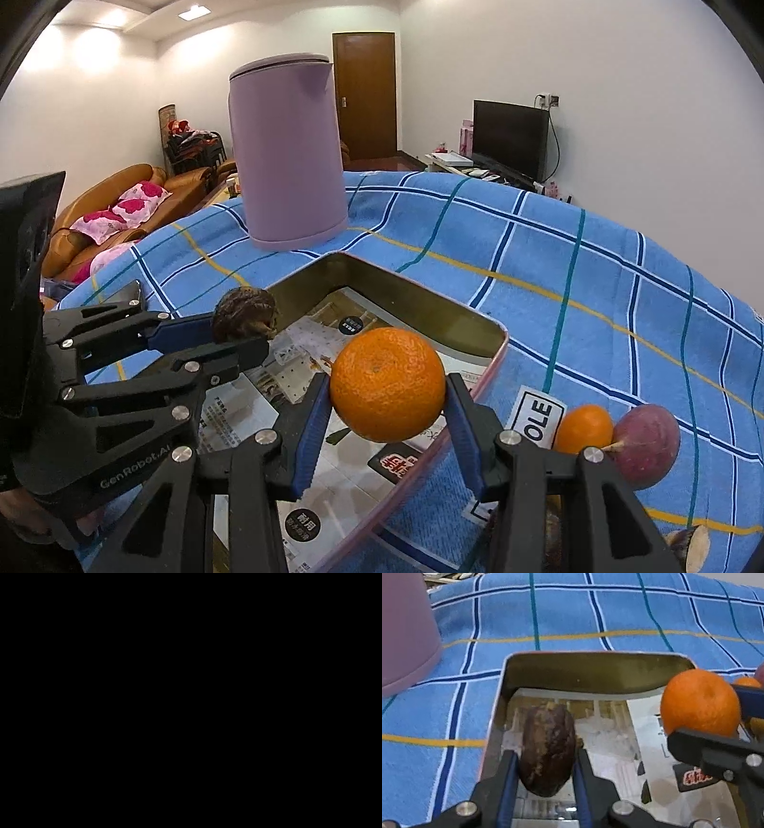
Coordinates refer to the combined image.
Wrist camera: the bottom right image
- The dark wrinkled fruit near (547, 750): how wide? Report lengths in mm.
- around 21 mm
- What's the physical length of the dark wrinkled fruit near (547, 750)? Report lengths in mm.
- around 39 mm
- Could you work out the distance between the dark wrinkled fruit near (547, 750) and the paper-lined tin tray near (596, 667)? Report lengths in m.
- around 0.123 m
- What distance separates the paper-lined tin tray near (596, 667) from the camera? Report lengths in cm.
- around 20.7 cm
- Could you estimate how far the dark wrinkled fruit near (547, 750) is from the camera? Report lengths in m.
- around 0.098 m
